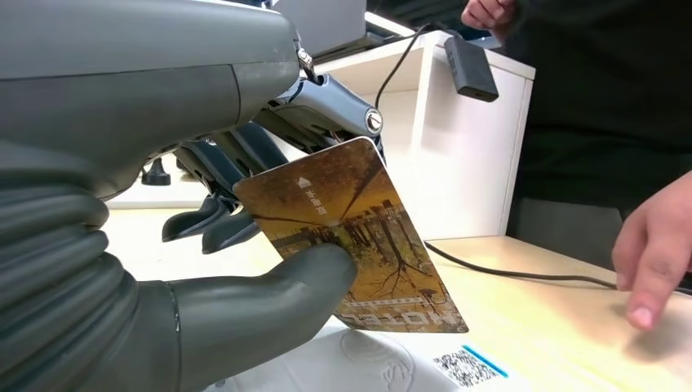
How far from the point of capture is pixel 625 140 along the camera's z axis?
416mm

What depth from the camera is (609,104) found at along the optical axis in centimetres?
41.7
